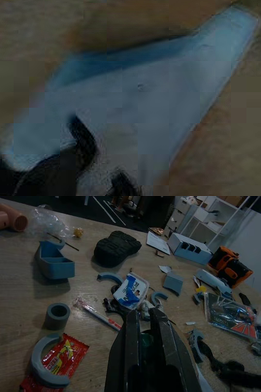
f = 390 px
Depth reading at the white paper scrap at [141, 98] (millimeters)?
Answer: 124mm, roughly.
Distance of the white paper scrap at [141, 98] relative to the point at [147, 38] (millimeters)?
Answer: About 19mm apart.
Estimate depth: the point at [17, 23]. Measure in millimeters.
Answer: Its depth is about 152mm.
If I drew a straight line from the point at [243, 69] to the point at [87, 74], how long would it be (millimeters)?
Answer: approx 51mm
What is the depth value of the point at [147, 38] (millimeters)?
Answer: 125mm from the camera.
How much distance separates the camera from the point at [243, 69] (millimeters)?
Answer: Maybe 122mm.
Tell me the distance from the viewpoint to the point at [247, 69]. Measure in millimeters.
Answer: It's roughly 122mm from the lens.
